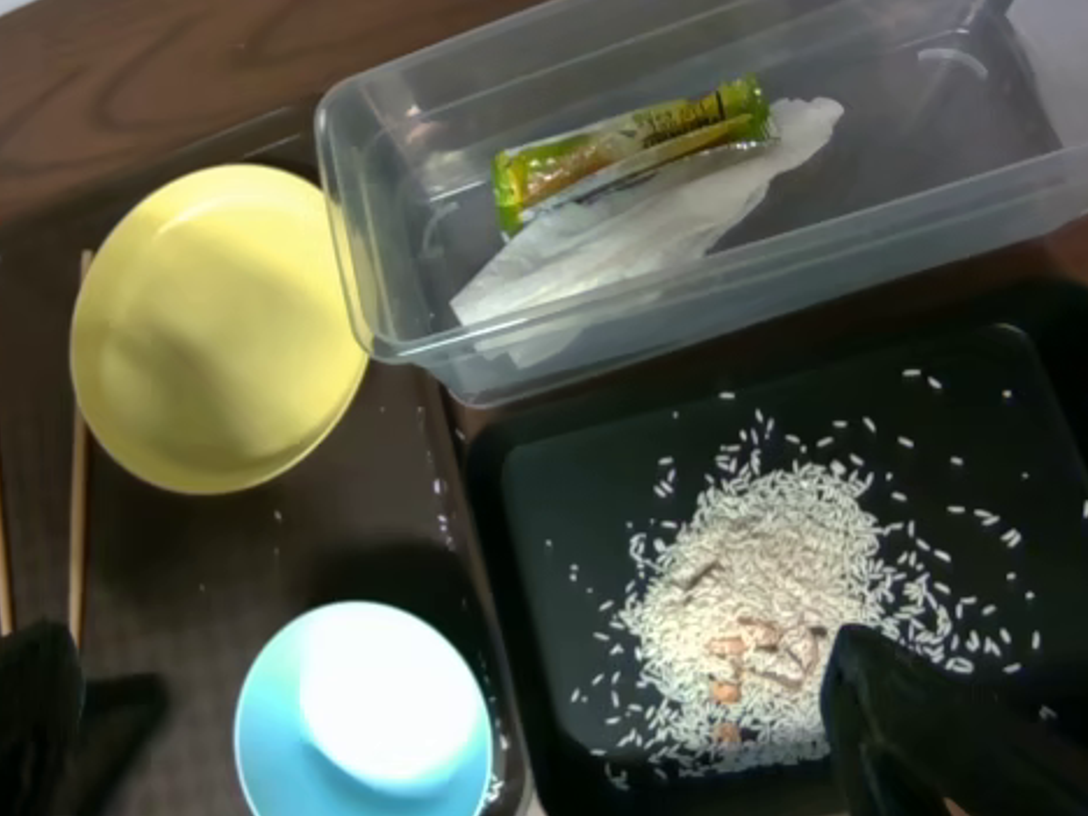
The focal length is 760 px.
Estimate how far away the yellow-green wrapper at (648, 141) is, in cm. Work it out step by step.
Real span ≈ 13.2 cm
Edge pixels: (496, 197), (764, 99)
Apparent span = √((764 - 496)² + (197 - 99)²) = 285 px
Depth = focal length × real span / apparent span = 760 × 13.2 / 285 = 35.2 cm
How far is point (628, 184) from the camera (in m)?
0.363
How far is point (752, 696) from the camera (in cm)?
33.4
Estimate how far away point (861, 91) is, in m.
0.367
